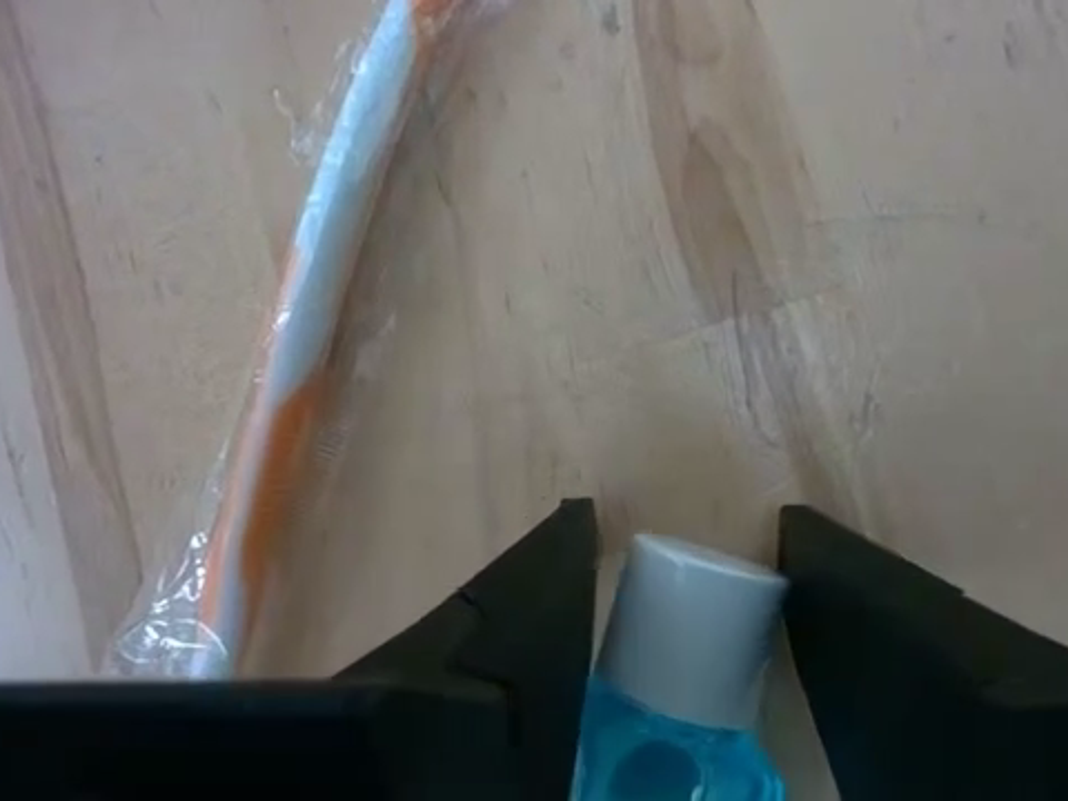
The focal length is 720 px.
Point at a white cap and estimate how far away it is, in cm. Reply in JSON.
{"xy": [684, 657], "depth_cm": 9.2}
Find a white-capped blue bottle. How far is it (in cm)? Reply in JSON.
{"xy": [668, 748], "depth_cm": 9.4}
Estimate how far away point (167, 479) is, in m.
0.114
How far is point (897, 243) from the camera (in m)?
0.112
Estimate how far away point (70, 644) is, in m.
0.112
